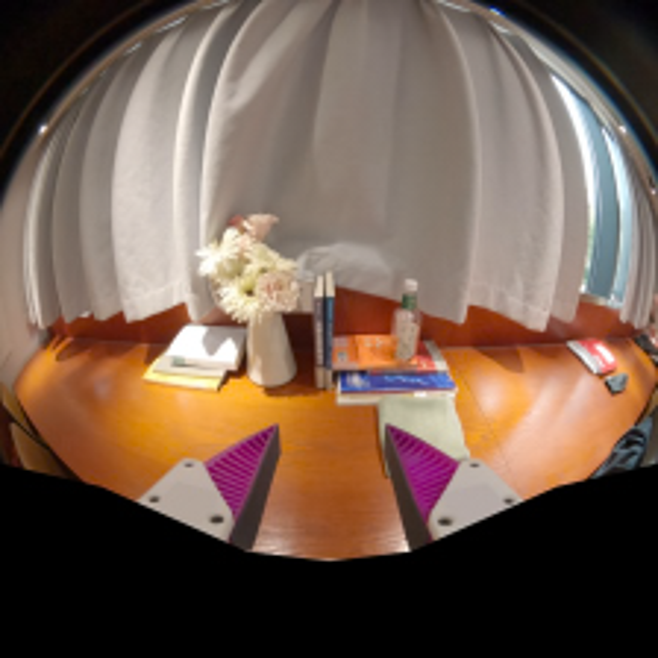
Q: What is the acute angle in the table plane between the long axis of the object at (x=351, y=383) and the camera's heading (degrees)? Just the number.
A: 88
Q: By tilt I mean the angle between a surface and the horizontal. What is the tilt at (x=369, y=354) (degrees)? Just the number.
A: 0
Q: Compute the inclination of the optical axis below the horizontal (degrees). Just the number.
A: 29
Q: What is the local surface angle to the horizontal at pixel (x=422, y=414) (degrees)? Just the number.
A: 3
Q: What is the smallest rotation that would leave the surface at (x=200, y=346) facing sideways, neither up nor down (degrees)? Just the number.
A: 81
